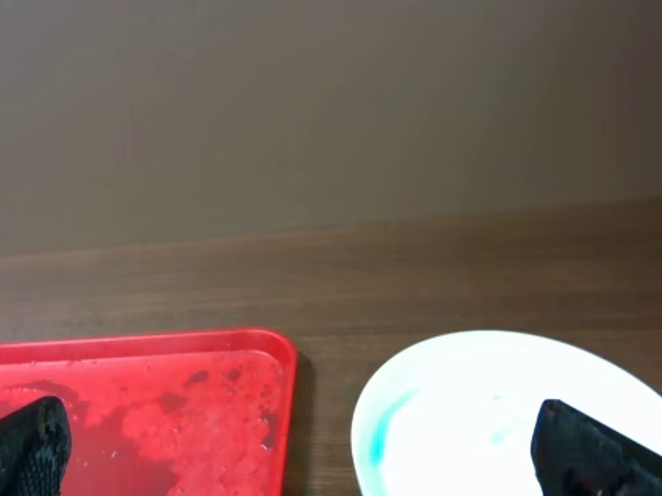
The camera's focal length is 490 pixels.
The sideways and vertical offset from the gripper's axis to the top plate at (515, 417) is 13.6 cm to the right and 15.8 cm down.
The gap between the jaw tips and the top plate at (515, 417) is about 26.5 cm.
